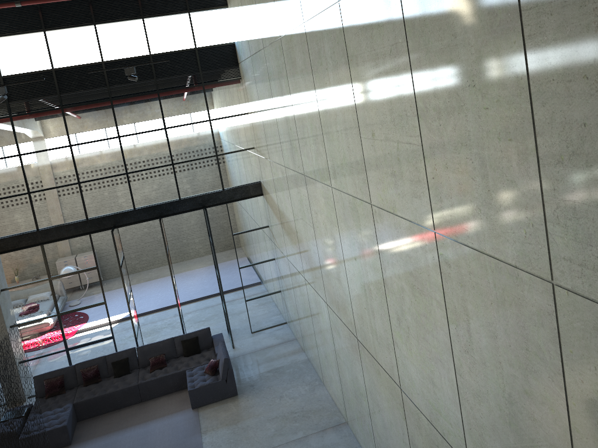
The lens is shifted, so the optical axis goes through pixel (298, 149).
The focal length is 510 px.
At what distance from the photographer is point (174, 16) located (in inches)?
481

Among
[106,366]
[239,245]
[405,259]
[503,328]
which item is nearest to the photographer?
[503,328]

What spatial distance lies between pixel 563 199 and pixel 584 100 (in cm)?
60

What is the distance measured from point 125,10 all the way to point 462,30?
1014 cm

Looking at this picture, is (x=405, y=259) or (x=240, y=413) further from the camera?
(x=240, y=413)

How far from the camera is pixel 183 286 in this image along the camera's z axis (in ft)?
57.1

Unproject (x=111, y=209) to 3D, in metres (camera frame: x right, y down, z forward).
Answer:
(-4.45, 1.42, 12.15)

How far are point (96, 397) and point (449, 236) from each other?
954 cm

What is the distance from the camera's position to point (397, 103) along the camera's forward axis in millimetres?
4688

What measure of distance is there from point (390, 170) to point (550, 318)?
7.18ft

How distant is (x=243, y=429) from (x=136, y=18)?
904 cm

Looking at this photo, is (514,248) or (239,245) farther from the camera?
(239,245)

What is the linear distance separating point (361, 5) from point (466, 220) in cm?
234

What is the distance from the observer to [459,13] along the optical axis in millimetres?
3516

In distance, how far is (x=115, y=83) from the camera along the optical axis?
11993 millimetres

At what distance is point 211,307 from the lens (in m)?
15.4

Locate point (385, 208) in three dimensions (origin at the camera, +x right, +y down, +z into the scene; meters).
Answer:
(0.92, 0.63, 5.46)

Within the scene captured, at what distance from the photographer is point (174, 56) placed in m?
12.3

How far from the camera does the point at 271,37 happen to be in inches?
348

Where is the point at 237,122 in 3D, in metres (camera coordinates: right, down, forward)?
(-1.54, -0.67, 12.79)

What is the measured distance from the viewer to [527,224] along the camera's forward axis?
326 cm

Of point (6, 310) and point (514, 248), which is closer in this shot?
point (514, 248)

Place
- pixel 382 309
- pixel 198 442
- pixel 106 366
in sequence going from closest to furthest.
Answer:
pixel 382 309, pixel 198 442, pixel 106 366
